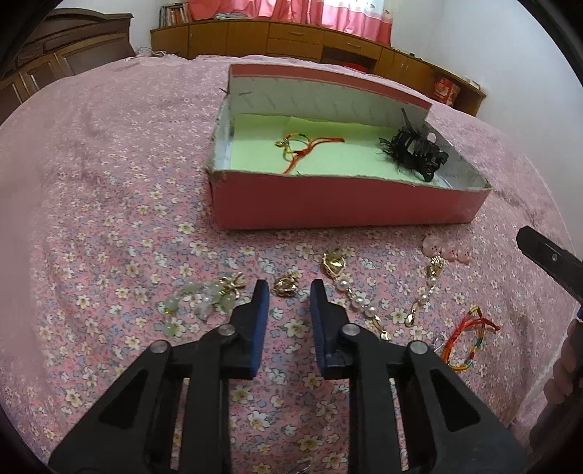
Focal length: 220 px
how far away is the surface at (218,88) from the camera in this shot approx. 32.7 cm
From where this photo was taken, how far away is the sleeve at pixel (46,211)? no sleeve in view
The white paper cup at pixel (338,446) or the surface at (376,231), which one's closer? can't see any white paper cup
Is there a pink box in view? yes
Let me know the depth of the surface at (230,136). approx. 23.5 cm
Give me the range from the camera to the small gold earring at pixel (286,286). approx. 13.3 cm
